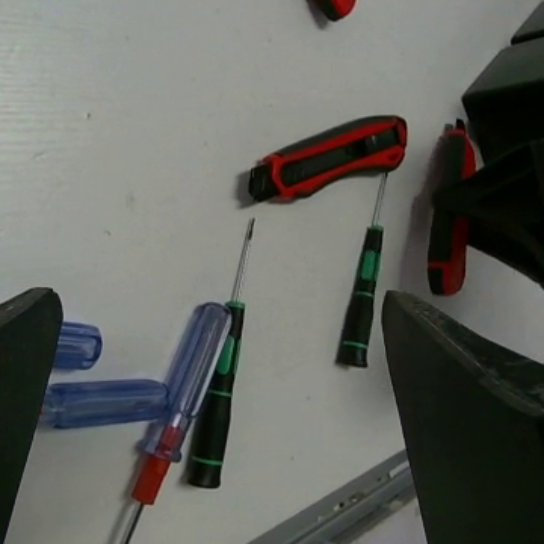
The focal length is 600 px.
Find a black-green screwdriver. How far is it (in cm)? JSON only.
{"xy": [357, 331], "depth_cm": 39.8}
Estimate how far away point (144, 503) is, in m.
0.284
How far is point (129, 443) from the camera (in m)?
0.289
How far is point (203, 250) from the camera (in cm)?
32.1
